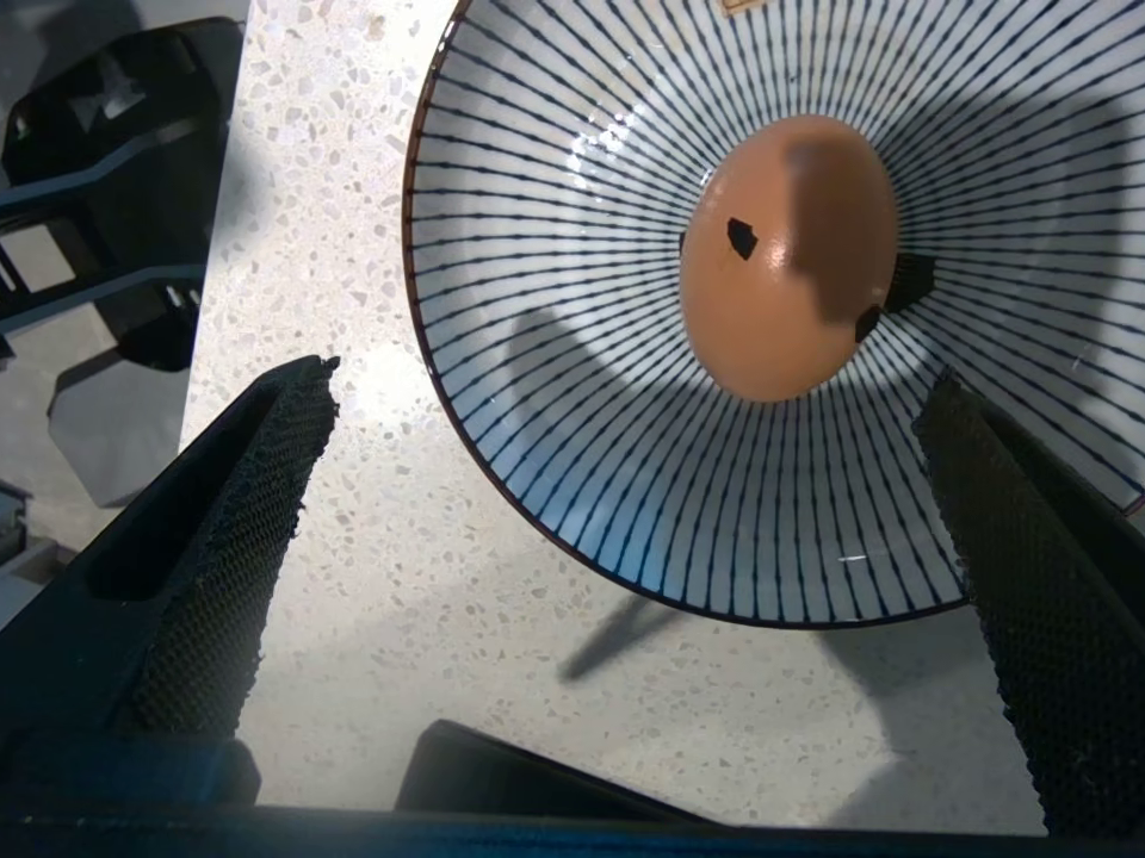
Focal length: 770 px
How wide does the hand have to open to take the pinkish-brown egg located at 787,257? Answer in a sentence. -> The pinkish-brown egg located at 787,257 has a width of 4.1 cm.
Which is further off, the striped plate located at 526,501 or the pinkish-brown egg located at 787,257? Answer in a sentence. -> Of the striped plate located at 526,501 and the pinkish-brown egg located at 787,257, the one with the larger depth is the striped plate.
